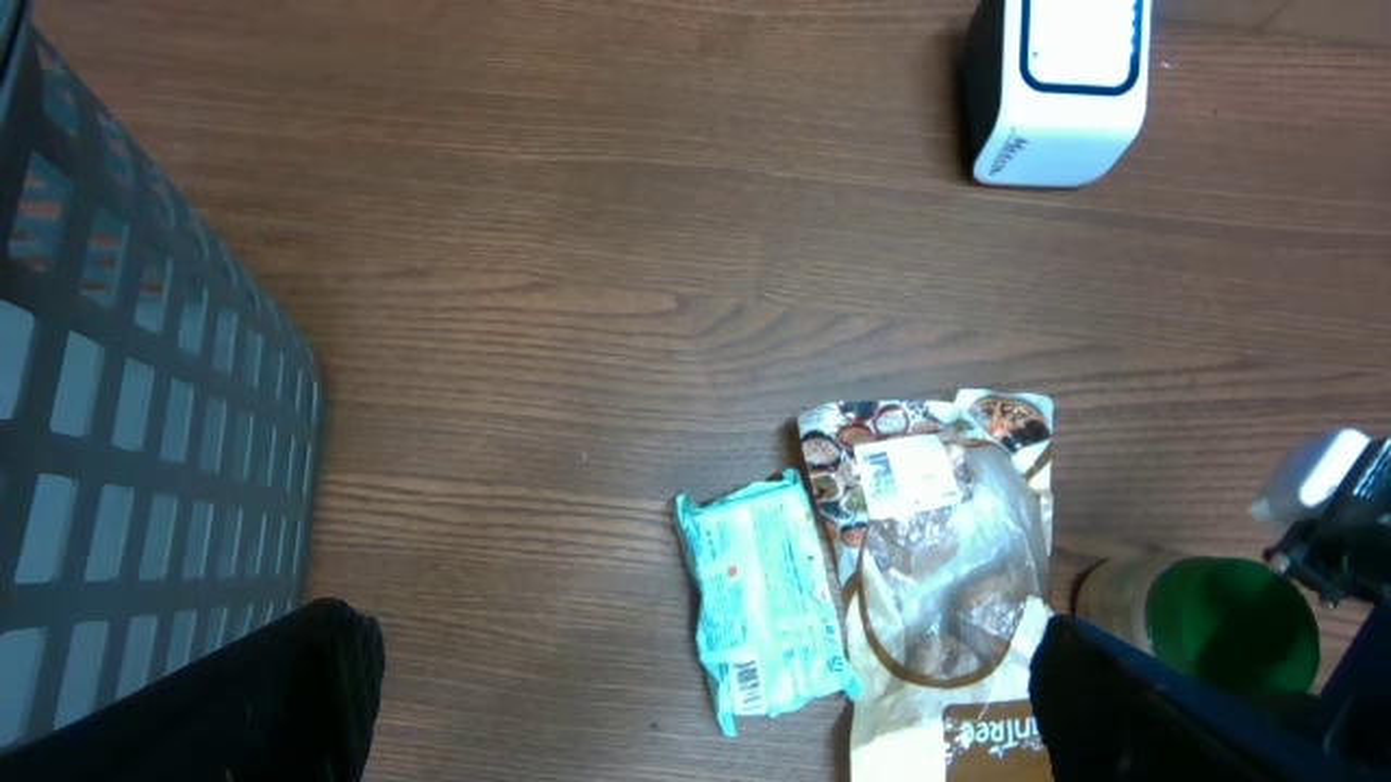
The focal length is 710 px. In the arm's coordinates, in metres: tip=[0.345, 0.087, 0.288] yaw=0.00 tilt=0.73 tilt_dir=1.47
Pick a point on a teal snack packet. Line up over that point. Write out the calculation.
Teal snack packet: at (770, 648)
Going straight down, the gripper lands at: (648, 602)
Error right in the picture ≈ 0.062 m
Error up in the picture ≈ -0.022 m
Picture right, in the arm's axes = (cos(yaw), sin(yaw)) = (cos(0.00), sin(0.00)) = (1.000, 0.000)
Picture up, in the arm's axes = (-sin(yaw), cos(yaw)) = (0.000, 1.000)
Move = error right × picture right + error up × picture up = 0.062 × (1.000, 0.000) + (-0.022) × (0.000, 1.000) = (0.062, -0.022) m
New position = tip + move = (0.345, 0.087) + (0.062, -0.022) = (0.407, 0.065) m
Distance to move = √(0.062² + (-0.022)²) = 0.066 m
Lined up already (within 0.02 m)? 0.066 ≥ 0.02, so no
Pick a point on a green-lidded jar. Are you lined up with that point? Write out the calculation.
Green-lidded jar: at (1209, 611)
Going straight down, the gripper lands at: (648, 602)
Error right in the picture ≈ 0.252 m
Error up in the picture ≈ -0.003 m
Picture right, in the arm's axes = (cos(yaw), sin(yaw)) = (cos(0.00), sin(0.00)) = (1.000, 0.000)
Picture up, in the arm's axes = (-sin(yaw), cos(yaw)) = (0.000, 1.000)
Move = error right × picture right + error up × picture up = 0.252 × (1.000, 0.000) + (-0.003) × (0.000, 1.000) = (0.252, -0.003) m
New position = tip + move = (0.345, 0.087) + (0.252, -0.003) = (0.597, 0.084) m
Distance to move = √(0.252² + (-0.003)²) = 0.252 m
Lined up (within 0.02 m)? 0.252 ≥ 0.02, so no
